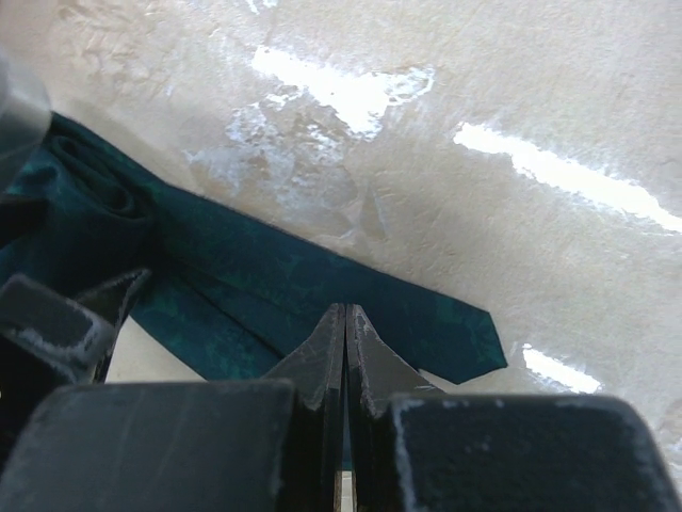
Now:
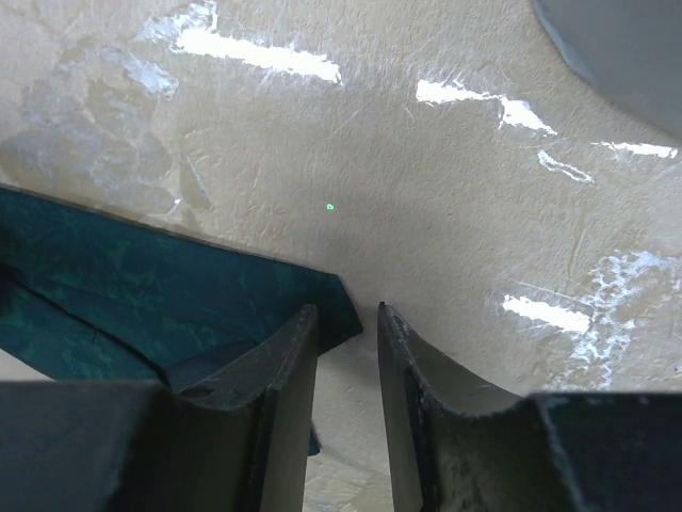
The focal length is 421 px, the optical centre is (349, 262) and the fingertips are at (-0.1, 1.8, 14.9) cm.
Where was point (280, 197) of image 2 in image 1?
[454, 240]
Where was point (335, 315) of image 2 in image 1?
[483, 349]
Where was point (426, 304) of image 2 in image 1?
[570, 354]
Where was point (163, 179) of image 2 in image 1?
[345, 207]
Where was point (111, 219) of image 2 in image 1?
[284, 233]
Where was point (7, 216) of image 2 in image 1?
[193, 218]
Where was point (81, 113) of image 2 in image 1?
[281, 139]
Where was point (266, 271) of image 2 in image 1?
[428, 301]
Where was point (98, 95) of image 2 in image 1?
[302, 126]
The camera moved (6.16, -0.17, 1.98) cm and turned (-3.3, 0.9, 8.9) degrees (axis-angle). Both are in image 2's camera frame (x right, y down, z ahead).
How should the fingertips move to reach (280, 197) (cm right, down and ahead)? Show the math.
Same point in image 1: (454, 240)
Lens distortion: small
Without the rotation = (454, 240) rotated by (3.3, -0.9, -8.9) degrees = (441, 200)
Disparity in x = 441 - 280 = 161 px
Pixels from centre = 441 - 349 = 92 px
Depth = (focal length · move right - pixels from centre · move ahead) / disparity = (421 · 6.16 - 92 · 1.98) / 161 = (2593.36 - 182.16) / 161 = 2411.2 / 161 = 15.0 cm
Right of the camera = (x - centre x) · depth / focal length = (280 - 349) · 15.0 / 421 = -2.5 cm
Down from the camera = (y - centre y) · depth / focal length = (197 - 262) · 15.0 / 421 = -2.3 cm
From the fingertips = (right, down, depth) - fingertips = (-2.5, -2.3, 15.0) - (-0.1, 1.8, 14.9) = (-2.4, -4.1, 0.1) cm
Would closing now pinch that exact spot? no
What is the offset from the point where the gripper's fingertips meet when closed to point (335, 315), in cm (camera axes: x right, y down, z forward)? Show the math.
Same point in image 1: (483, 349)
Lens distortion: small
Without the rotation = (483, 349) rotated by (3.3, -0.9, -8.9) degrees = (484, 303)
Disparity in x = 484 - 335 = 149 px
Pixels from centre = 484 - 349 = 135 px
Depth = (focal length · move right - pixels from centre · move ahead) / disparity = (421 · 6.16 - 135 · 1.98) / 149 = (2593.36 - 267.3) / 149 = 2326.06 / 149 = 15.6 cm
Right of the camera = (x - centre x) · depth / focal length = (335 - 349) · 15.6 / 421 = -0.5 cm
Down from the camera = (y - centre y) · depth / focal length = (315 - 262) · 15.6 / 421 = 2.0 cm
From the fingertips = (right, down, depth) - fingertips = (-0.5, 2.0, 15.6) - (-0.1, 1.8, 14.9) = (-0.4, 0.2, 0.7) cm
Would closing now pinch that exact spot? yes
